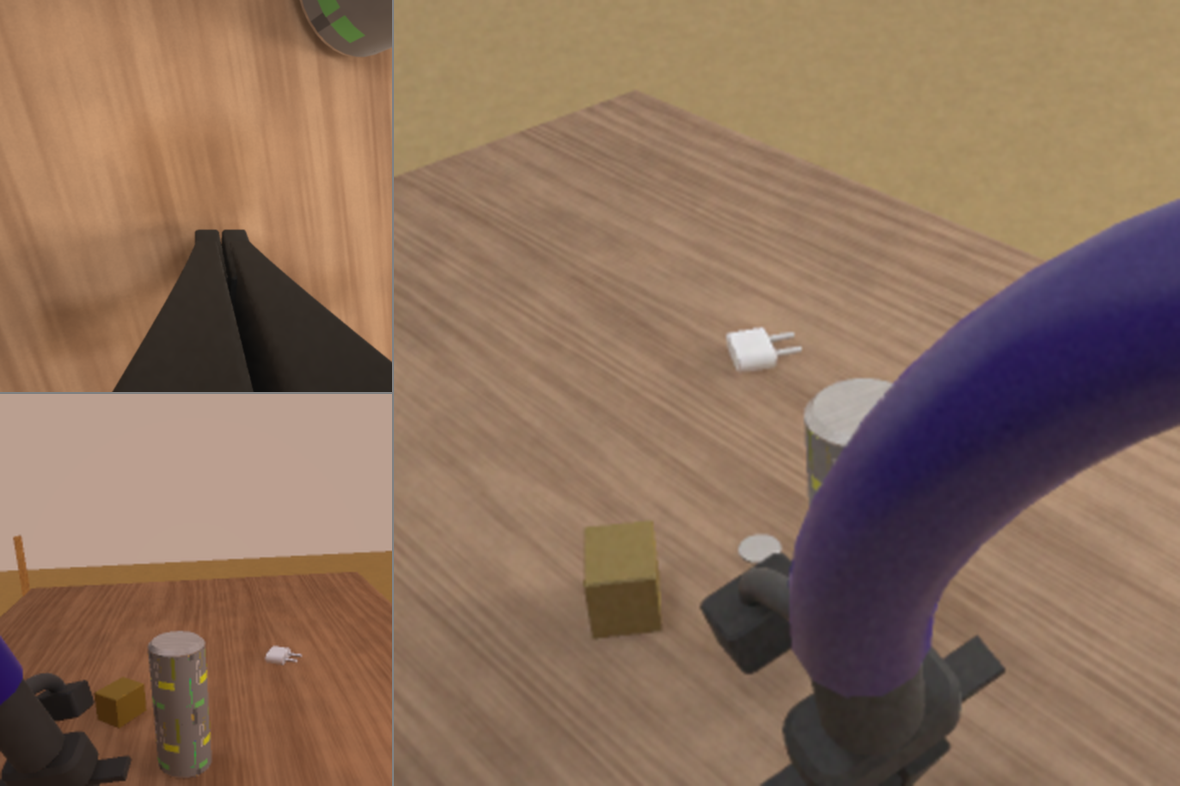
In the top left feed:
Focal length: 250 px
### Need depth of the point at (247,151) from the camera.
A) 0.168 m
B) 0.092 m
B)

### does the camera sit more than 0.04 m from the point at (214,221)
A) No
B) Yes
B)

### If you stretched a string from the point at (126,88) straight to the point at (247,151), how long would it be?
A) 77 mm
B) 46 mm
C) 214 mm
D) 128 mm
B)

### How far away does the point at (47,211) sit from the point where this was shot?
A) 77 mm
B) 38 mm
A)

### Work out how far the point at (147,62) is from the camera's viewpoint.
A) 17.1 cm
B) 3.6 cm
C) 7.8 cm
C)

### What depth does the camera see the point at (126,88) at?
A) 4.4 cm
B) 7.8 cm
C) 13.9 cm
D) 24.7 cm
B)

